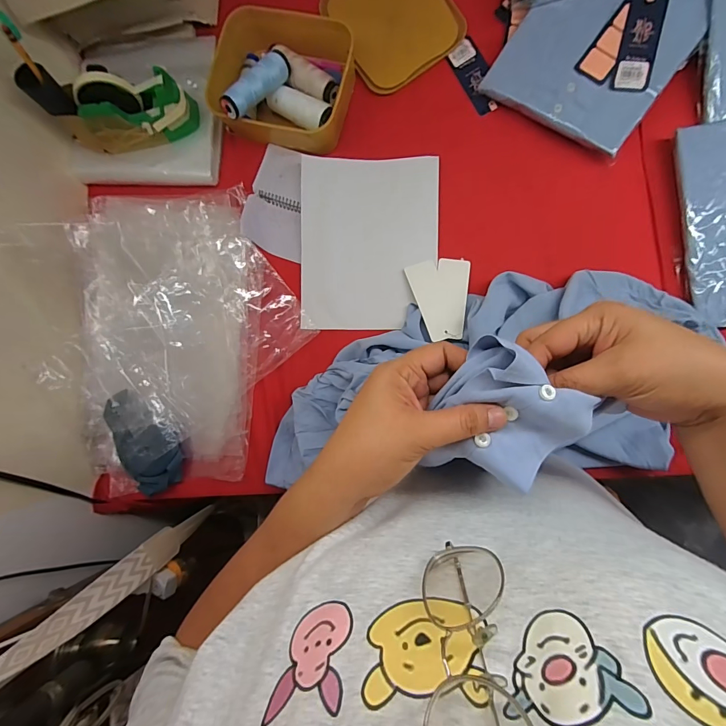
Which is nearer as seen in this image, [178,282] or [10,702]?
[10,702]

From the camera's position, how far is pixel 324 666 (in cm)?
18.7

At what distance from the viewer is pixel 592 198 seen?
53.0cm

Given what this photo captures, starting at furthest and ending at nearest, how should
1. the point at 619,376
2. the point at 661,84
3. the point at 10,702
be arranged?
the point at 661,84 > the point at 10,702 > the point at 619,376

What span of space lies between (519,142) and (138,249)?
0.615 metres

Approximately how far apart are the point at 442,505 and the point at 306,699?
5.91 inches

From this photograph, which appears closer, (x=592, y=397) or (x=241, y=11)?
(x=592, y=397)

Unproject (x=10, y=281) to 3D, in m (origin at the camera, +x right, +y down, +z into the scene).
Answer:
(-0.487, -0.112, 0.521)

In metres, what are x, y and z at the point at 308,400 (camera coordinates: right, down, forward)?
(-0.077, 0.052, 0.528)

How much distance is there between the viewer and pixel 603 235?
0.532 m

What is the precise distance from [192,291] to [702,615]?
629 mm

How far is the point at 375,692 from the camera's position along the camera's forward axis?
0.174m

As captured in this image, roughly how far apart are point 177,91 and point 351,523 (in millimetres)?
647

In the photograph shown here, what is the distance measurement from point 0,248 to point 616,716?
753 mm

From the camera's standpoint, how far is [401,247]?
568 mm

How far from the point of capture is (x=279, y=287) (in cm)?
57.3

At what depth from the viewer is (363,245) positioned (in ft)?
1.872

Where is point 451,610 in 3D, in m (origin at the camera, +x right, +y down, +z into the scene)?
(0.047, 0.131, 0.200)

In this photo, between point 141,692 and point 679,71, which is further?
point 679,71

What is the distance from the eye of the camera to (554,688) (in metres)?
0.162

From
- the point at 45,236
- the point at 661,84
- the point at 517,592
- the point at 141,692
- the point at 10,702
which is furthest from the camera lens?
the point at 45,236

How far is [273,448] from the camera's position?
1.833 ft

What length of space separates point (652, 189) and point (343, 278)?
1.450 feet
